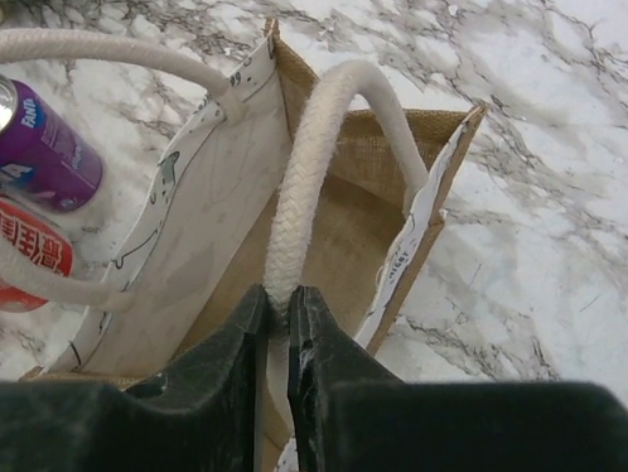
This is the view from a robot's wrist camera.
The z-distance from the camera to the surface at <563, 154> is 398 mm.
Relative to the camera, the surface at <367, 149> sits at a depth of 293 mm.
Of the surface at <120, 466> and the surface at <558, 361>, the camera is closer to the surface at <120, 466>.
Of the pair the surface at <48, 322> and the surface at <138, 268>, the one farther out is the surface at <48, 322>.
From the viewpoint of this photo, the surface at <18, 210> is 301 mm away.
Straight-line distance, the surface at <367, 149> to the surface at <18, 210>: 217 mm.
